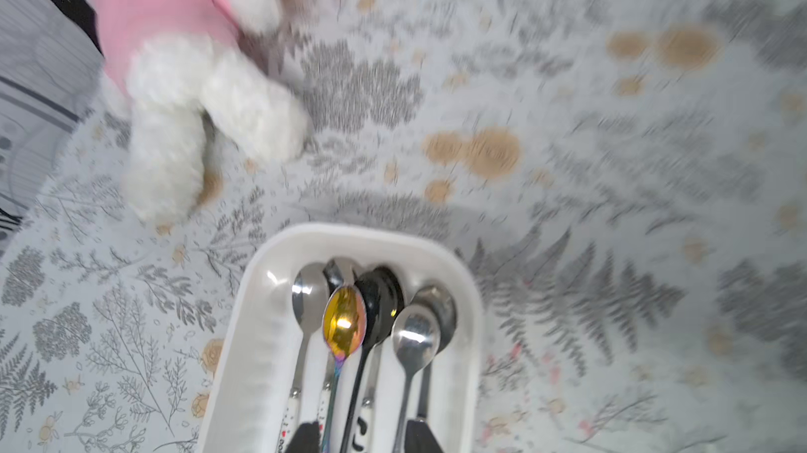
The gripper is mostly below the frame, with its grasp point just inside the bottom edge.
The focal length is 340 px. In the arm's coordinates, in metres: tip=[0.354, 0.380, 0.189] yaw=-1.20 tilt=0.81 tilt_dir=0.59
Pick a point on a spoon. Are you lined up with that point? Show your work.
Spoon: at (414, 335)
Going straight down, the gripper lands at: (413, 397)
Gap right in the image ≈ 0.004 m
Gap up in the image ≈ 0.040 m
Image right, in the arm's axes = (cos(yaw), sin(yaw)) = (cos(-1.20), sin(-1.20)) = (0.362, -0.932)
Image up, in the arm's axes = (-sin(yaw), cos(yaw)) = (0.932, 0.362)
Move = gap right × image right + gap up × image up = 0.004 × (0.362, -0.932) + 0.040 × (0.932, 0.362) = (0.039, 0.011) m
Goal = tip + move = (0.354, 0.380) + (0.039, 0.011) = (0.393, 0.391) m
Distance to move = √(0.039² + 0.011²) = 0.041 m
Lined up (within 0.02 m)? 0.041 ≥ 0.02, so no
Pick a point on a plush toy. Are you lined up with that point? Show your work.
Plush toy: at (175, 10)
Going straight down, the gripper lands at: (413, 397)
Gap right in the image ≈ -0.187 m
Gap up in the image ≈ 0.296 m
Image right, in the arm's axes = (cos(yaw), sin(yaw)) = (cos(-1.20), sin(-1.20)) = (0.362, -0.932)
Image up, in the arm's axes = (-sin(yaw), cos(yaw)) = (0.932, 0.362)
Move = gap right × image right + gap up × image up = -0.187 × (0.362, -0.932) + 0.296 × (0.932, 0.362) = (0.208, 0.281) m
Goal = tip + move = (0.354, 0.380) + (0.208, 0.281) = (0.562, 0.661) m
Distance to move = √(0.208² + 0.281²) = 0.350 m
Lined up (within 0.02 m)? 0.350 ≥ 0.02, so no
